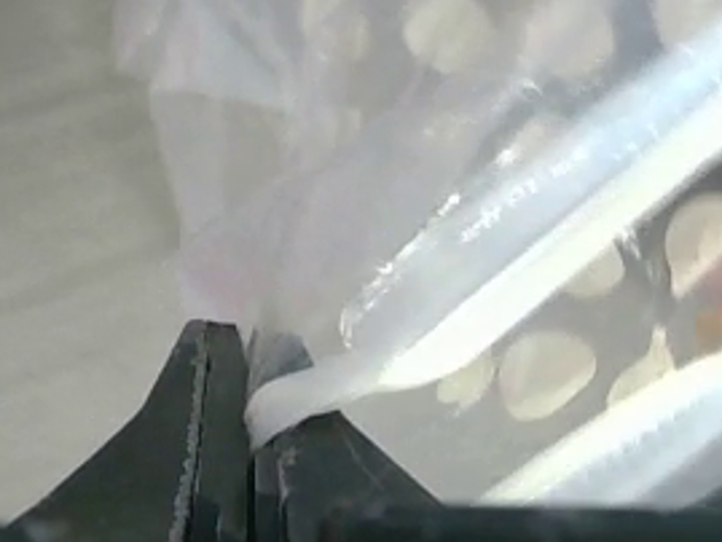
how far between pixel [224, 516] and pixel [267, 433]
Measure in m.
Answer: 0.019 meters
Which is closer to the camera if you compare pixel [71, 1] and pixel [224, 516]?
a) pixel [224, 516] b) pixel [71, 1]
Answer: a
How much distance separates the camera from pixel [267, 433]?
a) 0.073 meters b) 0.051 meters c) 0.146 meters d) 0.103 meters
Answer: d
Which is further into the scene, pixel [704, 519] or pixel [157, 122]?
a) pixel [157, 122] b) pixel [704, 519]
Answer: a
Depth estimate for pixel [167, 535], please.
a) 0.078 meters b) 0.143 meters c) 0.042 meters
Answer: a
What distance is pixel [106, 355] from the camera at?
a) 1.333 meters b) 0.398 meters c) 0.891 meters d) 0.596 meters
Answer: b
